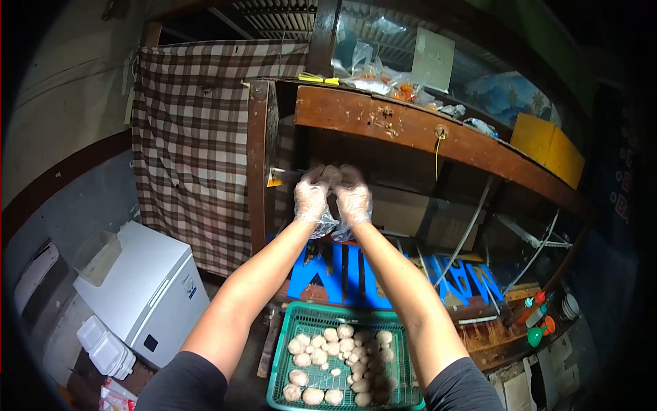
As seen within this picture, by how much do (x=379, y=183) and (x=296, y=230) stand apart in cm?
41.4

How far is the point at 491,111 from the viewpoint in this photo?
162.1 cm

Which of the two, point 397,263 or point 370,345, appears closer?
point 397,263

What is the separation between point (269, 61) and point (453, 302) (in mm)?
1013

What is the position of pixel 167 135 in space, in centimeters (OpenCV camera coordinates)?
(-67.7, -29.4, 70.1)

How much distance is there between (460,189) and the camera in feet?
2.280

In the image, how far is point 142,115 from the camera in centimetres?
64.4

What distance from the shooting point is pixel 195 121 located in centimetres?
68.6

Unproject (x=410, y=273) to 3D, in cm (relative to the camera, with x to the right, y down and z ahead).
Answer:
(14.6, 11.7, 31.6)

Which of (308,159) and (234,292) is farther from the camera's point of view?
(308,159)

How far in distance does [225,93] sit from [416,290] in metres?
0.812

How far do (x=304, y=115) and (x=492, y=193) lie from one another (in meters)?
0.860

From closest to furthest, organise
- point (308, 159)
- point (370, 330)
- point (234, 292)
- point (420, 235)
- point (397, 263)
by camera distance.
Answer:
point (234, 292), point (397, 263), point (370, 330), point (308, 159), point (420, 235)

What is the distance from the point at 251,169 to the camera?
34.6cm

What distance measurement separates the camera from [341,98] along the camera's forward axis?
301 mm

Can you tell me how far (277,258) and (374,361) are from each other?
1.405 ft

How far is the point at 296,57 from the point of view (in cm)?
58.4

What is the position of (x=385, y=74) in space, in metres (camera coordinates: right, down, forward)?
(0.181, -0.371, 0.512)

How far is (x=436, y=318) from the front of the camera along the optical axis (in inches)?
9.72

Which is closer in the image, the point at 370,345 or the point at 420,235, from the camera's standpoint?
the point at 370,345

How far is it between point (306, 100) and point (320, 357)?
23.14 inches

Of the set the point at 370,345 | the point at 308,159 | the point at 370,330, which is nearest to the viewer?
the point at 370,345

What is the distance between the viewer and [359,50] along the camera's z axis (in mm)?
445
